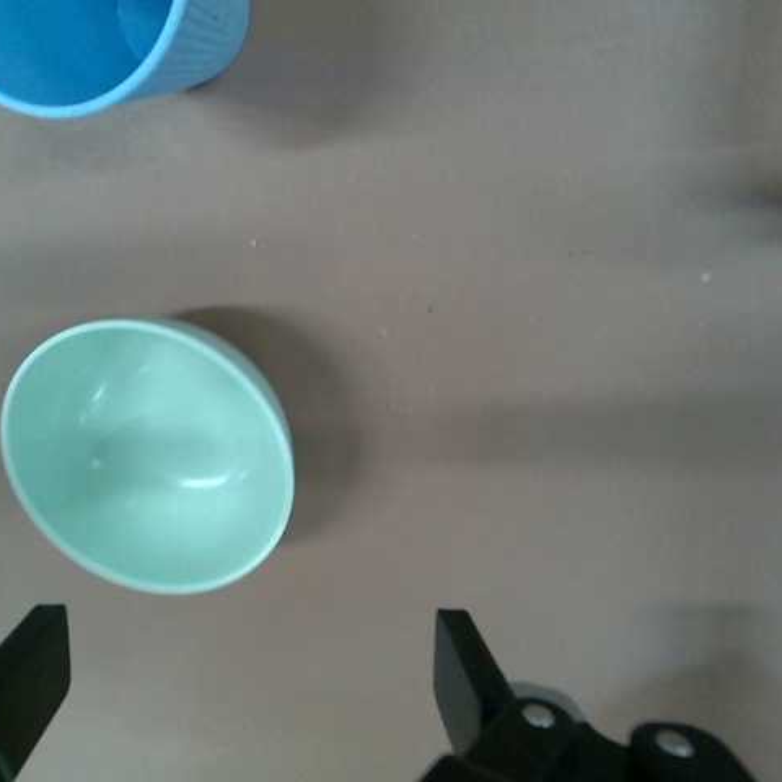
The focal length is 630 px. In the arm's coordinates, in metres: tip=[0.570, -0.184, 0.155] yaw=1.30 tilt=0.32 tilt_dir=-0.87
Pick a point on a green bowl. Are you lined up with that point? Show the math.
Green bowl: at (149, 439)
Spot straight below the gripper: (332, 396)
Offset right in the picture ~ -0.096 m
Offset up in the picture ~ -0.028 m
Picture right, in the arm's axes = (cos(yaw), sin(yaw)) = (cos(1.30), sin(1.30)) = (0.267, 0.964)
Picture up, in the arm's axes = (-sin(yaw), cos(yaw)) = (-0.964, 0.267)
Move = offset right * picture right + offset up * picture up = -0.096 * (0.267, 0.964) + (-0.028) * (-0.964, 0.267) = (0.001, -0.100) m
Target = tip + move = (0.570, -0.184) + (0.001, -0.100) = (0.571, -0.284) m
Length of the move = sqrt(0.001**2 + (-0.100)**2) = 0.100 m
Lined up (within 0.02 m)? 0.100 >= 0.02, so no
